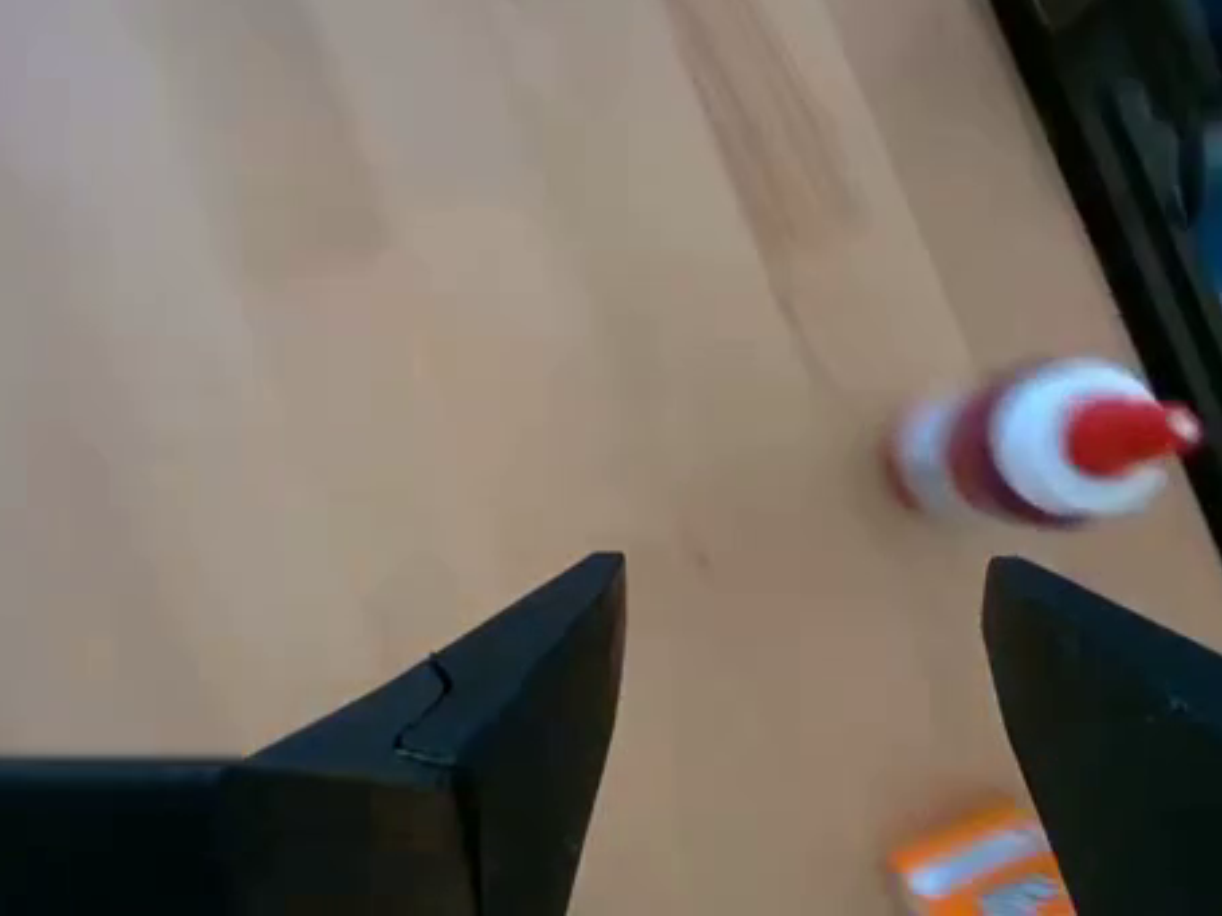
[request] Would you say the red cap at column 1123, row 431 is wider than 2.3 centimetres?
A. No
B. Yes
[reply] A
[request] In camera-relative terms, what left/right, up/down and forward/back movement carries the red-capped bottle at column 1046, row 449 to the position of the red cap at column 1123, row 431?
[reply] Right 0.8 centimetres, up 0.3 centimetres, back 1.3 centimetres.
